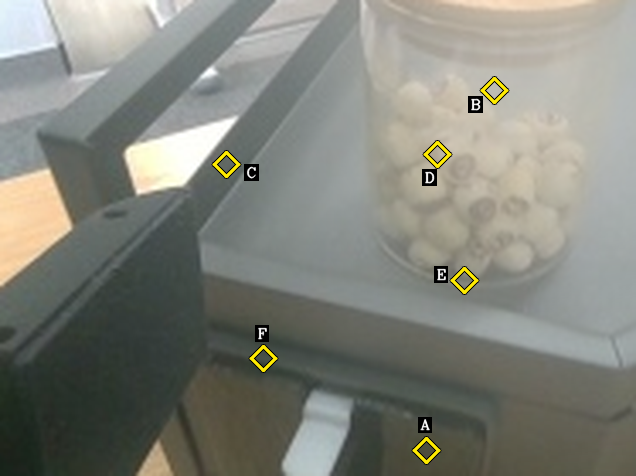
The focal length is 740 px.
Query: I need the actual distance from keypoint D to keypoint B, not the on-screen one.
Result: Approx. 0.9 inches.
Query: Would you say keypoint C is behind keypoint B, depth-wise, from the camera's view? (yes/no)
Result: Yes.
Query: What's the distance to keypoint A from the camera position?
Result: Approx. 7.1 inches.
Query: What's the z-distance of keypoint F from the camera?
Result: Approx. 7.1 inches.
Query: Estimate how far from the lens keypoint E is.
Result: Approx. 7.3 inches.
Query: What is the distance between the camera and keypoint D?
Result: Approx. 6.5 inches.
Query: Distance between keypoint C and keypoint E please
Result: Approx. 3.0 inches.
